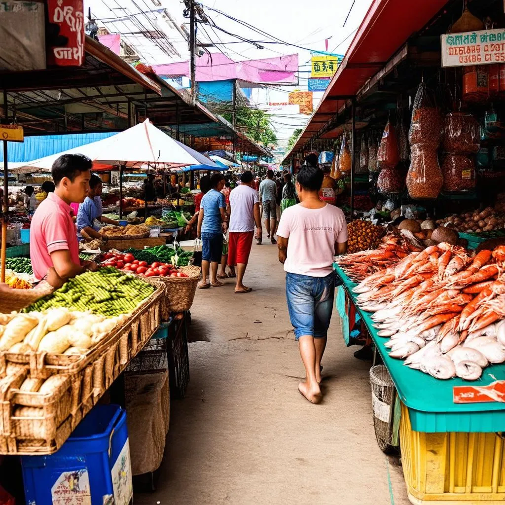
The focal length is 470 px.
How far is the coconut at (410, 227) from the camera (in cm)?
636.7
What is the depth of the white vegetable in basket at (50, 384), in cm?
195.8
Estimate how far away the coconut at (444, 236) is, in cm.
558.2
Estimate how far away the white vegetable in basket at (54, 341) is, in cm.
229.1
